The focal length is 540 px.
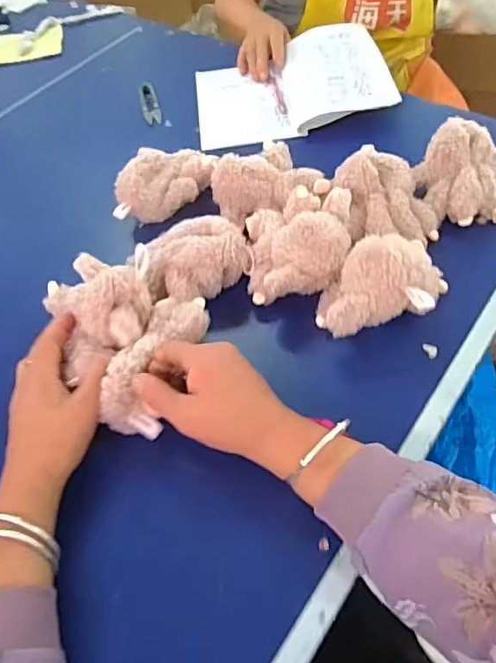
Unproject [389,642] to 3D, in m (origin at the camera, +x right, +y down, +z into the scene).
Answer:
(0.122, 0.265, 0.461)

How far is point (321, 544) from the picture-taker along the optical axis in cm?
41.0

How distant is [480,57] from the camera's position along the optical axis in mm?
1356

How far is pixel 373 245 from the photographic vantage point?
473 millimetres

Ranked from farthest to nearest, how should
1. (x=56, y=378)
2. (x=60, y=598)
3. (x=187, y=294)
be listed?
(x=187, y=294)
(x=56, y=378)
(x=60, y=598)

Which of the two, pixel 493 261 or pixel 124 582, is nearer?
pixel 124 582

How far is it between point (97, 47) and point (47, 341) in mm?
652

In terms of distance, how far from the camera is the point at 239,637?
0.39m

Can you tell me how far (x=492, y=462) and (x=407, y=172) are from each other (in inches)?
20.92

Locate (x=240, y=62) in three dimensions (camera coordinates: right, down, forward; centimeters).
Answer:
(-1.0, -40.7, 80.5)

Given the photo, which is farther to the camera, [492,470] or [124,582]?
[492,470]

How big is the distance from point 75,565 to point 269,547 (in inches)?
5.72

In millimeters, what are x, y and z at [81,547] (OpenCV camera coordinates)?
(-126, 164, 423)

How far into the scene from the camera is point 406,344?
1.656ft

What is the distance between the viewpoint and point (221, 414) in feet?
1.38

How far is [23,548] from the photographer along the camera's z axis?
1.332 feet

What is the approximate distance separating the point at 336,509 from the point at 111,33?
891 mm

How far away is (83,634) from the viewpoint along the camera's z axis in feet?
1.29

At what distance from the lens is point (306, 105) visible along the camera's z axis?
72.0cm

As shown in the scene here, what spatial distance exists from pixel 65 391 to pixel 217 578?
192 mm

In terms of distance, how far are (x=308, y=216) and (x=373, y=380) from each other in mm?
164

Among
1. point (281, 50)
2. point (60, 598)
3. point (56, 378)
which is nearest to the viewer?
point (60, 598)

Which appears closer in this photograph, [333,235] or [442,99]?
[333,235]
